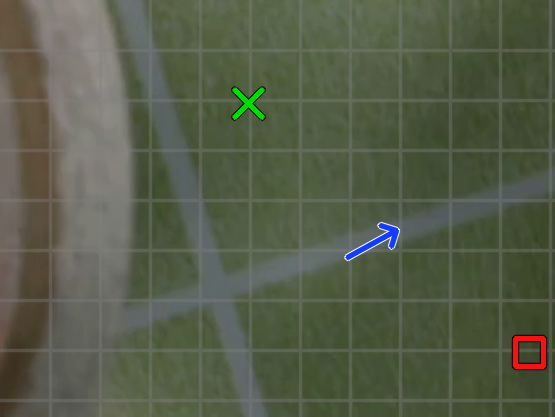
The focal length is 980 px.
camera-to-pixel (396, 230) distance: 11.6 centimeters
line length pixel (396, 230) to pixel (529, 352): 2.4 centimeters
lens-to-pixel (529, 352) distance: 12.1 centimeters
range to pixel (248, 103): 11.1 centimeters
